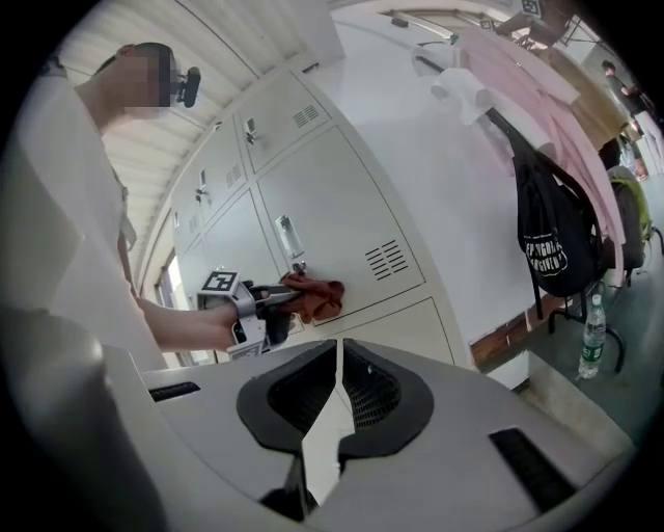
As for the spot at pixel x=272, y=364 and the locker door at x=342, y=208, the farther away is the locker door at x=342, y=208.
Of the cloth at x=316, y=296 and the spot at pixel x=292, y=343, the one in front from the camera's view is the cloth at x=316, y=296.
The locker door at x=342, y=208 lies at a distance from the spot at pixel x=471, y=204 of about 652 millimetres.
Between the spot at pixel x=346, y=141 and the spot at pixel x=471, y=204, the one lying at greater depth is the spot at pixel x=471, y=204.
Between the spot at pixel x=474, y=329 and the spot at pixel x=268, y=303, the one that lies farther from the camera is the spot at pixel x=474, y=329.
